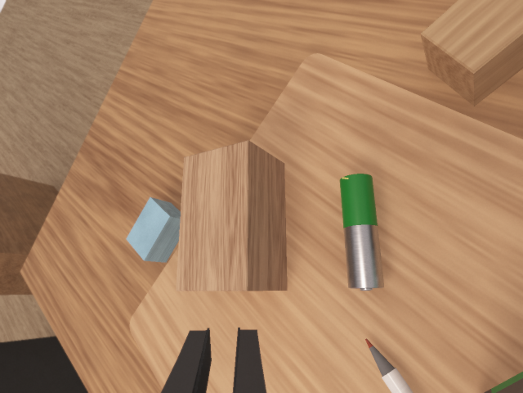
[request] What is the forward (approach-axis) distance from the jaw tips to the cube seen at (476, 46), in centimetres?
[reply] 8.9 cm along the approach axis.
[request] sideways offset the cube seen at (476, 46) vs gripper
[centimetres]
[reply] It comes to 12.6 cm to the right.
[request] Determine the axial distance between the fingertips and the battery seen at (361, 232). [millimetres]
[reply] 87 mm forward.
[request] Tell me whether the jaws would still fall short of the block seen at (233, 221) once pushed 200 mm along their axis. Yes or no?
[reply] no
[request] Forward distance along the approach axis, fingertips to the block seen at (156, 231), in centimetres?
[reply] Looks like 17.2 cm.
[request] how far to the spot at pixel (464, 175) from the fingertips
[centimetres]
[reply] 16.8 cm from the fingertips.
